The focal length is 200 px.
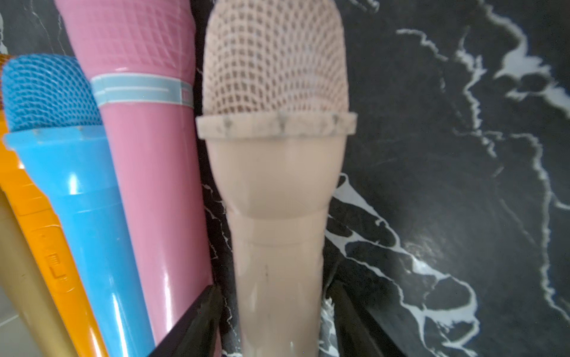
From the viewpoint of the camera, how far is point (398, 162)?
80 mm

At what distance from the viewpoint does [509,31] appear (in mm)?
64

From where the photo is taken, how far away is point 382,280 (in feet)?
0.296

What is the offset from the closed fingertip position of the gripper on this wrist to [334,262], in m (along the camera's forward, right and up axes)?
(0.001, 0.023, 0.015)

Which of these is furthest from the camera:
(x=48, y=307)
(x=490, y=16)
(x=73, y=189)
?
(x=48, y=307)

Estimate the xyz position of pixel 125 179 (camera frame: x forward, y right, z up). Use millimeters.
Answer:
(84, -63, 1)

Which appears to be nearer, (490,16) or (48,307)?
(490,16)

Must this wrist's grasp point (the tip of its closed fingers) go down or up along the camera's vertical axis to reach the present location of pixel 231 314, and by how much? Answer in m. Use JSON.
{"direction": "down", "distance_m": 0.025}

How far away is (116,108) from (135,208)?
0.126 ft

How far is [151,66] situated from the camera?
0.240 ft

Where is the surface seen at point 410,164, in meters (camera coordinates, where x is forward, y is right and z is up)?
(0.079, 0.053, 0.006)

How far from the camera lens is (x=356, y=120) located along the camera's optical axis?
0.271ft

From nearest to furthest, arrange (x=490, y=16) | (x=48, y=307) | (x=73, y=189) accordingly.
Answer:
1. (x=490, y=16)
2. (x=73, y=189)
3. (x=48, y=307)

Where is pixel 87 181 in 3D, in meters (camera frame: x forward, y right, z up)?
(0.088, -0.084, 0.000)

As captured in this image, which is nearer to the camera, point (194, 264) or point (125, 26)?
point (125, 26)

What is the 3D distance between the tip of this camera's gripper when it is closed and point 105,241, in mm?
92

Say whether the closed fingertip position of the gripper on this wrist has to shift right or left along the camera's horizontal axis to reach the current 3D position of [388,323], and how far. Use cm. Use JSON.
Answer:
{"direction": "right", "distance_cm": 3.4}

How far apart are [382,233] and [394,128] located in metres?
0.041

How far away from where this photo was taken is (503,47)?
2.57 inches

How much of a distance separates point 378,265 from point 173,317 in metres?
0.099

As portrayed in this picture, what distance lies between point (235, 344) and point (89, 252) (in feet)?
0.316

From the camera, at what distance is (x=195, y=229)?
9.6cm

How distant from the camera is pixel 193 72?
3.62 inches

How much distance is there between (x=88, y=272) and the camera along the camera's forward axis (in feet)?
0.326

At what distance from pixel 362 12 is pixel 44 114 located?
132 mm

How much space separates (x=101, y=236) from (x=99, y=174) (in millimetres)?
29
